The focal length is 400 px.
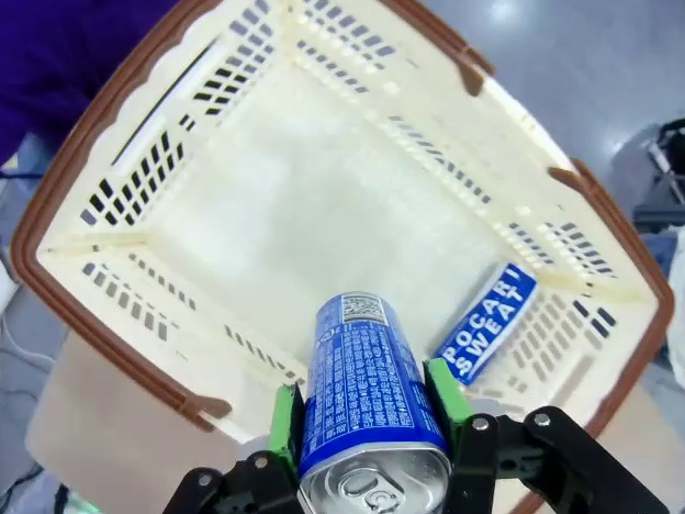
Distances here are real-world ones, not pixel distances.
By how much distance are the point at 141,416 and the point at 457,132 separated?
43.6 centimetres

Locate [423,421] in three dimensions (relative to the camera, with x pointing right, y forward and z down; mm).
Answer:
(23, 104, 46)

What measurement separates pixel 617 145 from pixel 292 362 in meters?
1.406

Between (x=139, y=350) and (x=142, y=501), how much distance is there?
372mm

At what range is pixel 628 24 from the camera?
3.772 ft

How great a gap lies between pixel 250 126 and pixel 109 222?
17.2cm

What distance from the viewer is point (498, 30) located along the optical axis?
1.089 metres

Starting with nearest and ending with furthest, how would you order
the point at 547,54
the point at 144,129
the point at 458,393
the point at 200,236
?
the point at 458,393 → the point at 144,129 → the point at 200,236 → the point at 547,54

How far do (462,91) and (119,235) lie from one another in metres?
0.286

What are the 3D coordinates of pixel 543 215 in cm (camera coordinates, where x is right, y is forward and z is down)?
(16.2, 29.1, -3.4)

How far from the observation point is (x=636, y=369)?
0.231 m

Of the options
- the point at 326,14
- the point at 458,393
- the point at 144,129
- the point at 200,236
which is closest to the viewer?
the point at 458,393

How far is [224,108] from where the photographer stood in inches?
13.01

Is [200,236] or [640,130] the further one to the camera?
[640,130]

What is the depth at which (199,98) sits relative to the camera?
0.264 meters

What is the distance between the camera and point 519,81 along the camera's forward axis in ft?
3.661

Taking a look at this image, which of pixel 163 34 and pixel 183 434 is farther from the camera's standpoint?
pixel 183 434

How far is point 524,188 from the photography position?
281mm

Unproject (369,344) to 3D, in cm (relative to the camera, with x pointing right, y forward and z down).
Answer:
(1.0, 14.8, 3.3)

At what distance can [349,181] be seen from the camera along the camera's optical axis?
39.0 cm

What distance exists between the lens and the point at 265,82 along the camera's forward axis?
14.18 inches

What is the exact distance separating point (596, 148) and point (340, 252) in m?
1.225

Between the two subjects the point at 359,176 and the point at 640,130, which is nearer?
the point at 359,176
